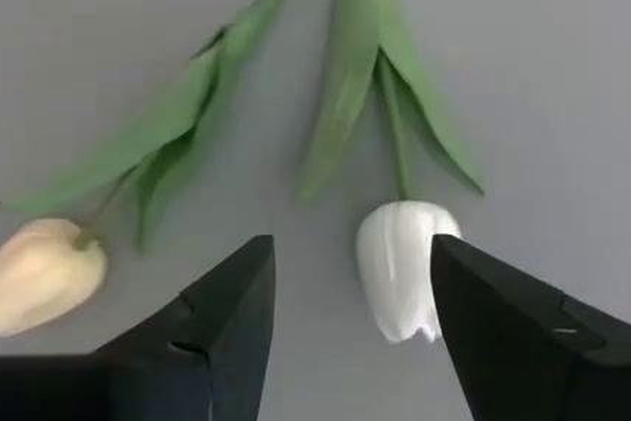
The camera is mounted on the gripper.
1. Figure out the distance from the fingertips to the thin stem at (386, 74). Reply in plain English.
Distance from the fingertips to the thin stem at (386, 74): 6.7 centimetres.
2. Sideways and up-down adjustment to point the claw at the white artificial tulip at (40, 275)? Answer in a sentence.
In the wrist camera view, aligning the jaws with the white artificial tulip at (40, 275) takes a move of 9.2 centimetres left and 2.3 centimetres down.
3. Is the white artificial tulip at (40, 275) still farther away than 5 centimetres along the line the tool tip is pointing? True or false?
false
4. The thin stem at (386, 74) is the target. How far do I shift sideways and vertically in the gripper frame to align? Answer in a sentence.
Aligning the claw with the thin stem at (386, 74) in the tool frame takes 1.4 centimetres right and 3.2 centimetres up.
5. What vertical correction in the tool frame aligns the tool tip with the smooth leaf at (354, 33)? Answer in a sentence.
To bring the jaws onto the smooth leaf at (354, 33) vertically in the wrist view, the gripper should travel 4.5 centimetres up.
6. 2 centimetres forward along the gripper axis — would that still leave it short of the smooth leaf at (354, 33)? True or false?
true
